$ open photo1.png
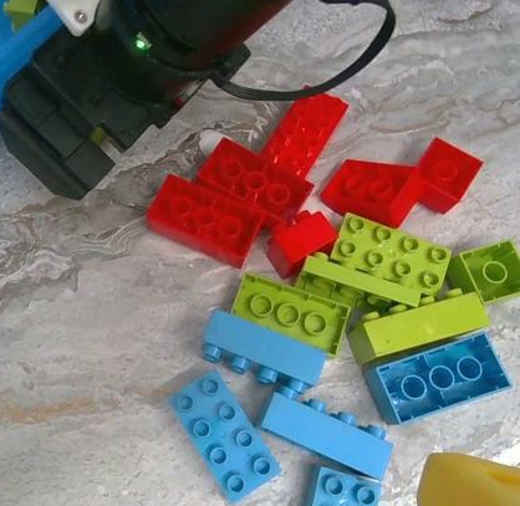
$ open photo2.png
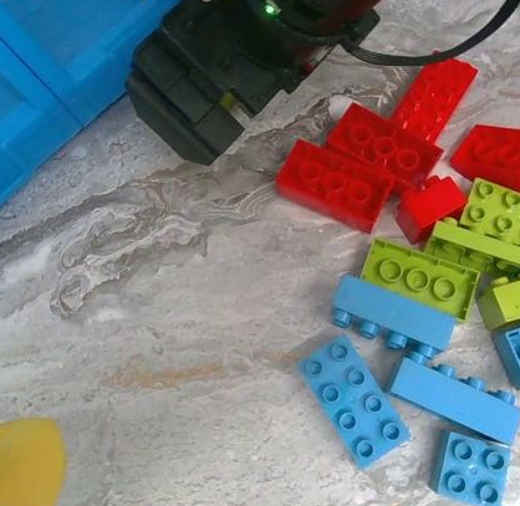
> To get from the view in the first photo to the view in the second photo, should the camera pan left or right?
Left.
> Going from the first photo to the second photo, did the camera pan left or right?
Left.
